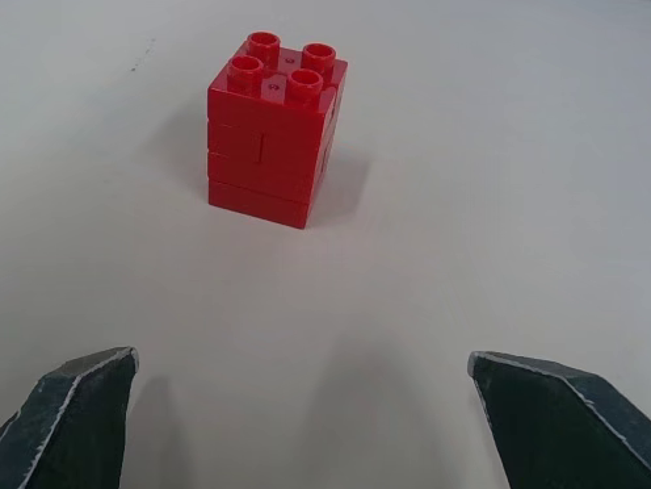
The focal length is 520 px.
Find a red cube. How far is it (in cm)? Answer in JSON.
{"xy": [276, 97], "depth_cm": 13.0}
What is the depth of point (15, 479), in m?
0.059
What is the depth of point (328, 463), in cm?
10.5
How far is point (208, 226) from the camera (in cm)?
15.1
